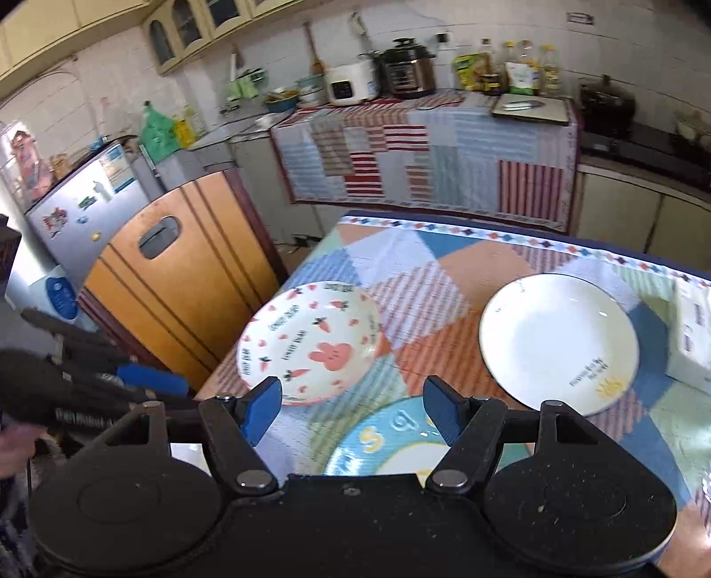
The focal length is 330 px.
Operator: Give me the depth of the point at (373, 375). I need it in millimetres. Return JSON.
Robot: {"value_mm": 397}
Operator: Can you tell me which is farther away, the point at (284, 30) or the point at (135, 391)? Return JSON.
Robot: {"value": "point at (284, 30)"}
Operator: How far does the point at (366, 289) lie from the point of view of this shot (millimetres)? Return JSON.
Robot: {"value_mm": 502}
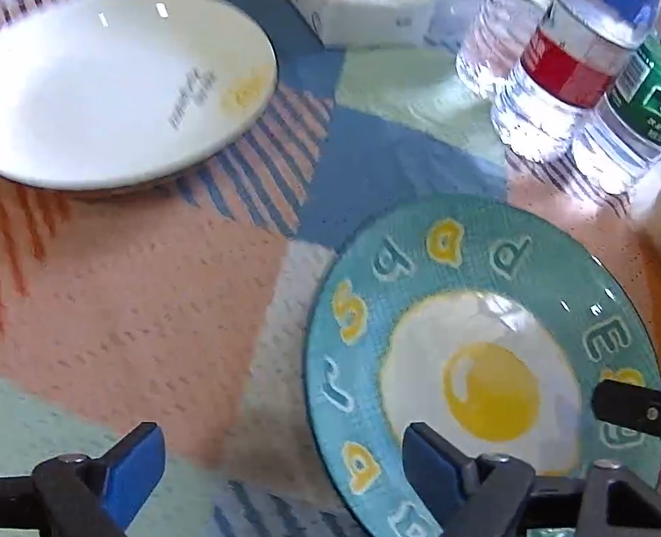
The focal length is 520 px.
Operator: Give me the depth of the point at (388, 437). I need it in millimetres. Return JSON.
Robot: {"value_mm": 220}
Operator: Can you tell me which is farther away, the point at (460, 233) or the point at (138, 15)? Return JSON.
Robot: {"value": "point at (138, 15)"}
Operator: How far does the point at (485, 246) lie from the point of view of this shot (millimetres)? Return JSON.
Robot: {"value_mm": 277}
